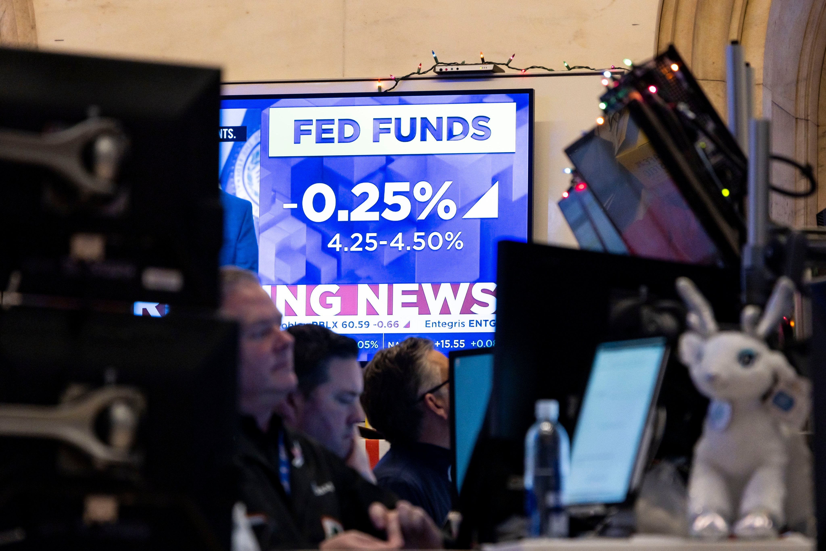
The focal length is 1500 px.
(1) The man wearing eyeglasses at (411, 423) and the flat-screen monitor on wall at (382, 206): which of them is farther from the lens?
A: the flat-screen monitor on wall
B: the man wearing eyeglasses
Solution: A
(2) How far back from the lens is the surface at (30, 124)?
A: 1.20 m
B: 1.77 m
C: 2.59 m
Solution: B
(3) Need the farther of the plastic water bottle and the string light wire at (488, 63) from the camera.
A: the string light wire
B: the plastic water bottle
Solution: A
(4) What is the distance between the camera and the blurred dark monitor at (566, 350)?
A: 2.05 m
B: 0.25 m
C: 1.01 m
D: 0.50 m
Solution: A
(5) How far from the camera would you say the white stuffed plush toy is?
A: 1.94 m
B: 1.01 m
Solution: A
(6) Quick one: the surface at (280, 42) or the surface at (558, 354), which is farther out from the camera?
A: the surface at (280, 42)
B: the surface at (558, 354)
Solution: A
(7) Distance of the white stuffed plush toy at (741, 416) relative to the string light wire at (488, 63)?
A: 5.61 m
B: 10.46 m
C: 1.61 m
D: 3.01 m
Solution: D
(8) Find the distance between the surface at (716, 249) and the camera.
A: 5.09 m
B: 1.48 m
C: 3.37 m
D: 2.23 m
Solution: D
